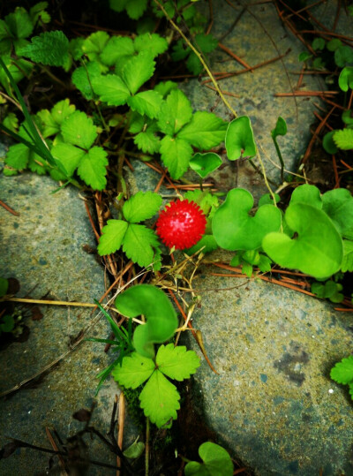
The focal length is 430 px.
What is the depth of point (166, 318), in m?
0.09
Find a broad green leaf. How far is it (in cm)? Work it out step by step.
Location: (306, 243)
Edges: (268, 233), (341, 260)
Apparent span = √((341 − 268)² + (260 − 233)²) = 78 px
Real span ≈ 1.7 cm
Depth = focal length × real span / apparent span = 430 × 1.7 / 78 = 9.4 cm
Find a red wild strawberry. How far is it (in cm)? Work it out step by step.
Location: (181, 224)
Edges: (164, 244), (198, 206)
Apparent span = √((198 − 164)² + (244 − 206)²) = 51 px
Real span ≈ 1.3 cm
Depth = focal length × real span / apparent span = 430 × 1.3 / 51 = 11.0 cm
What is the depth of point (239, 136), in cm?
11.2
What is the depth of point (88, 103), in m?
0.14
